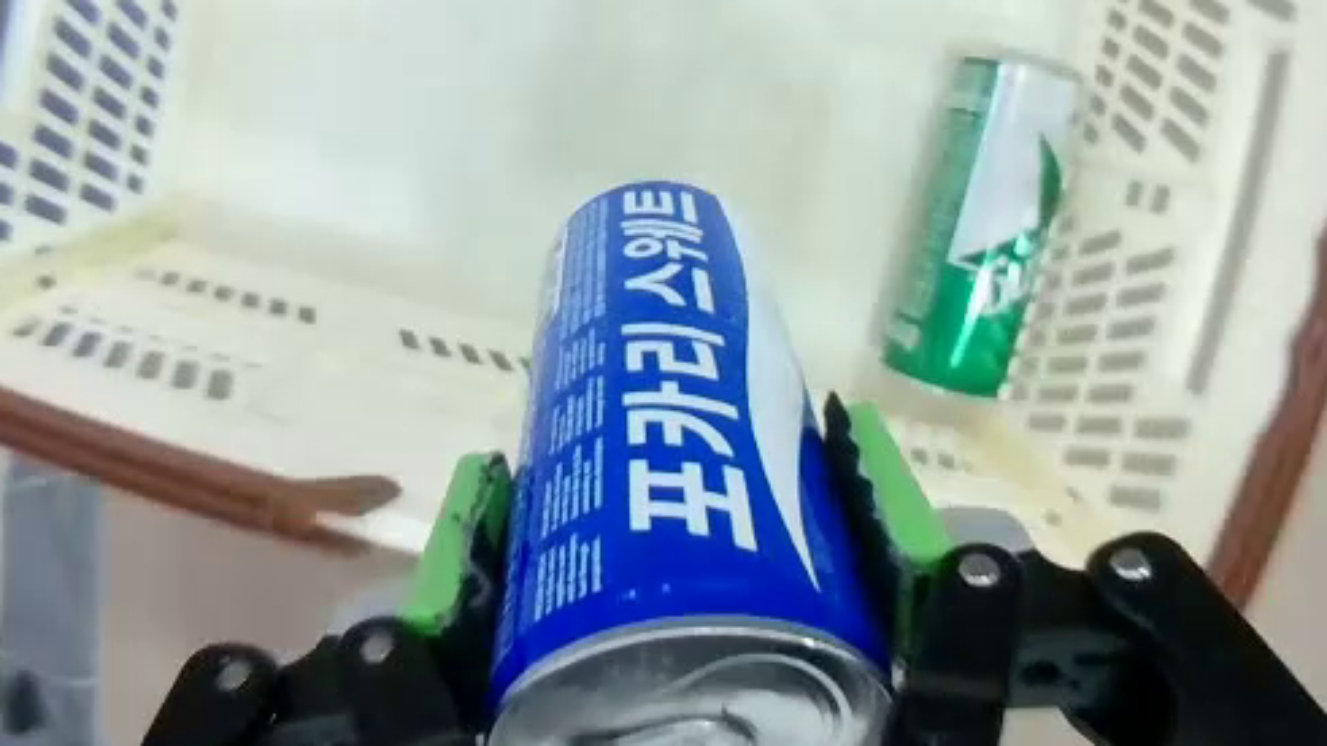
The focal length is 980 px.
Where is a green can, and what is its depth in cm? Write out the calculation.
Location: (987, 228)
Edges: (933, 387), (1029, 60)
Apparent size = √((1029 - 933)² + (387 - 60)²) = 341 px
Physical size ≈ 13.1 cm
Depth = focal length · physical size / apparent size = 980 · 13.1 / 341 = 37.6 cm
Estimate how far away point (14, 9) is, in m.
0.246
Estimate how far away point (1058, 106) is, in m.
0.346
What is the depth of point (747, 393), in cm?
13.6
